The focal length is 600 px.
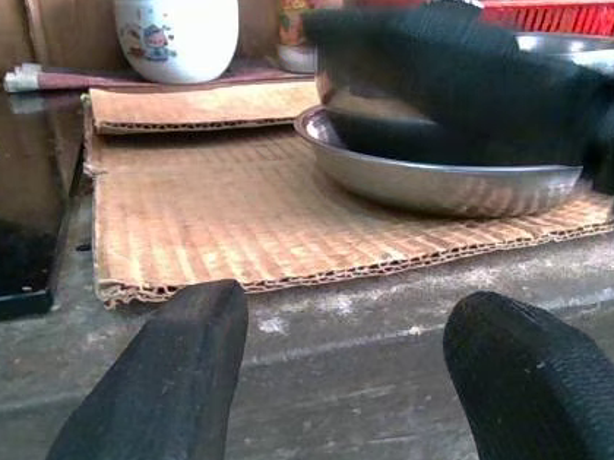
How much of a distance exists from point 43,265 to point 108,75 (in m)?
0.42

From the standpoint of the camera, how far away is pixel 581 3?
0.53 m

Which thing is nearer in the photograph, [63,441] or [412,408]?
[63,441]

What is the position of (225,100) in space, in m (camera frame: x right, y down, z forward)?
(-0.062, -0.098, 0.455)

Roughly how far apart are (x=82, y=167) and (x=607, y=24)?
48.1 centimetres

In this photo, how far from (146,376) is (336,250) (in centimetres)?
15.4

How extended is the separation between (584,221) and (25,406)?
0.21 meters

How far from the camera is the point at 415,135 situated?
235 mm

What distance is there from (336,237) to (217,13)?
1.281ft

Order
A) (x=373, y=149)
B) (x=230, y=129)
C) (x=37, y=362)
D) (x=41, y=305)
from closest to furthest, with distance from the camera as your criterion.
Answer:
1. (x=37, y=362)
2. (x=41, y=305)
3. (x=373, y=149)
4. (x=230, y=129)

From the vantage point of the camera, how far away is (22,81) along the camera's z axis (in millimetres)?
546

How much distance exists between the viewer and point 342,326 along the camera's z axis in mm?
189

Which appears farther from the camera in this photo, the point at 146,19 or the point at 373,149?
the point at 146,19

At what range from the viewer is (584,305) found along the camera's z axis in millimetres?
206

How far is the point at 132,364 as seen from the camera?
0.234 ft

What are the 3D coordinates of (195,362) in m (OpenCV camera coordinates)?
(-0.014, 0.016, 0.072)

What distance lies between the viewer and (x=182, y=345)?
0.248ft

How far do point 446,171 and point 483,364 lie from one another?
0.471 ft

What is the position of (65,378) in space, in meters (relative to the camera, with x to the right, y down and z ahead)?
(-0.068, 0.042, 0.166)

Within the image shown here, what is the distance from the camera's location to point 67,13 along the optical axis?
62.1cm

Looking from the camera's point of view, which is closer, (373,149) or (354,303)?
(354,303)

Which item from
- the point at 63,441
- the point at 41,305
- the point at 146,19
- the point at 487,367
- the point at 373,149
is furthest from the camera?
the point at 146,19

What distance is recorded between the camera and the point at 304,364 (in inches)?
7.12
